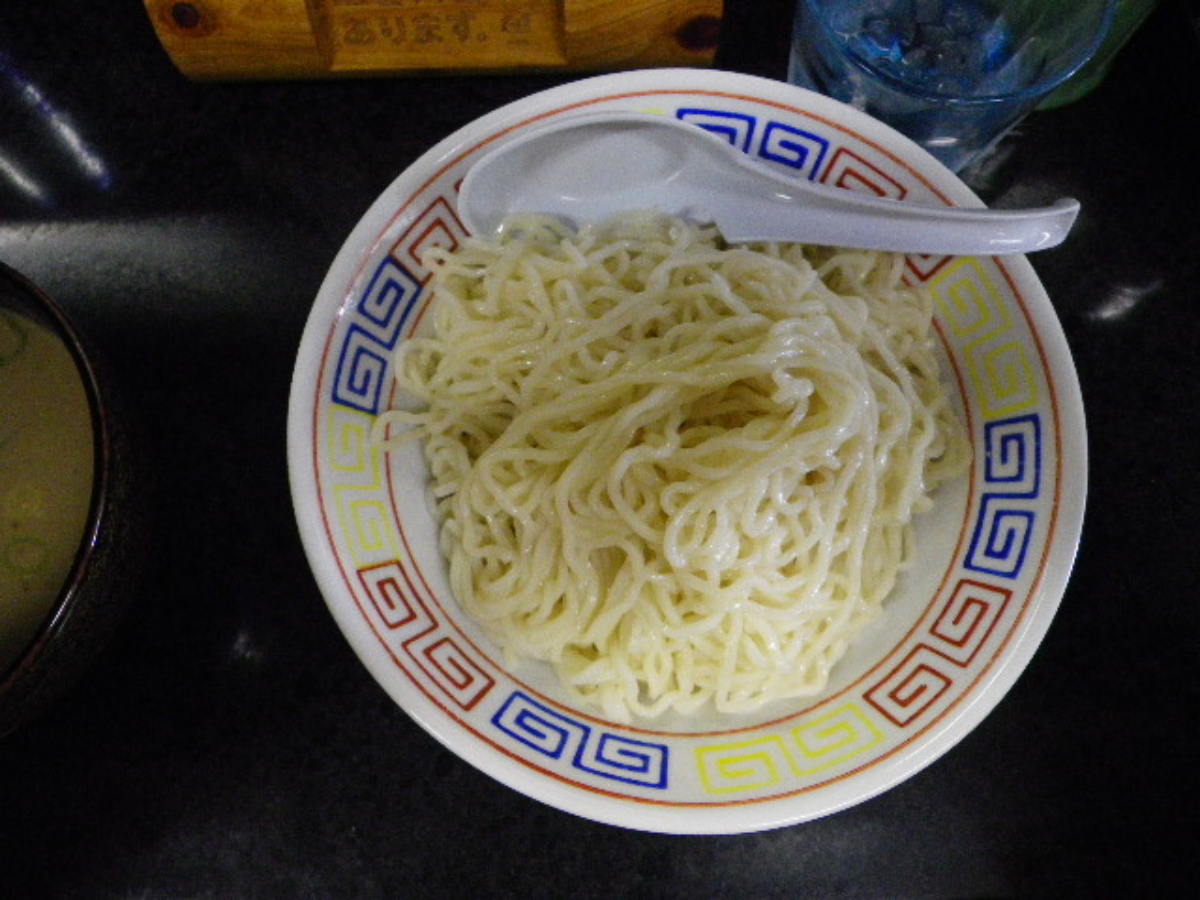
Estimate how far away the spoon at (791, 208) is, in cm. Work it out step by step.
Edges: (466, 174), (1079, 204)
Physical span across the line of sight ≈ 17.5 cm
Apparent span = √((1079 − 466)² + (204 − 174)²) = 614 px
Focal length ≈ 970 px
Depth = focal length × physical span / apparent span = 970 × 17.5 / 614 = 27.6 cm
